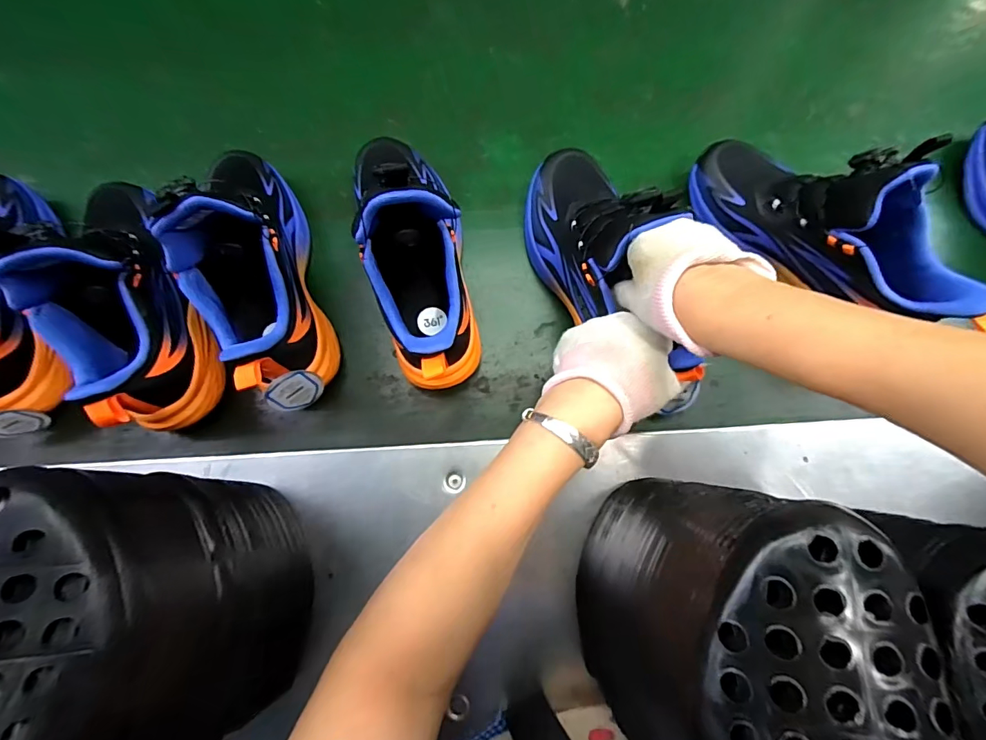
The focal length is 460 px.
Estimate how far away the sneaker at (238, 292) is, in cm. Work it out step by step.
Edge pixels: (186, 182), (312, 405)
Actual size across the line of sight: about 21.7 cm
Size in pixels = sqrt((312 - 186)^2 + (405 - 182)^2) = 256 px
Distance = focal length * actual size / size in pixels = 460 * 21.7 / 256 = 39.0 cm
